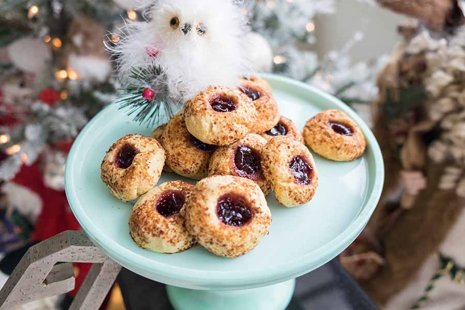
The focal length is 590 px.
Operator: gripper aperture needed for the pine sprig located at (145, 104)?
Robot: My estimate is 44mm.
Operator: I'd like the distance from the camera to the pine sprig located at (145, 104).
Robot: Around 447mm.
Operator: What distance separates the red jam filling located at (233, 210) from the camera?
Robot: Its depth is about 382mm.
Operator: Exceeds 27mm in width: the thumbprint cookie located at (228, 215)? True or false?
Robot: true
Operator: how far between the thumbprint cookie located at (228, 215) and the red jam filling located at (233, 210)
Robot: Roughly 5mm.
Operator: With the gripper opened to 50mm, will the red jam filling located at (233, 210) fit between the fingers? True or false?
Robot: true
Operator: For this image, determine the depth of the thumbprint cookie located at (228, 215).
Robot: The thumbprint cookie located at (228, 215) sits about 380mm away.
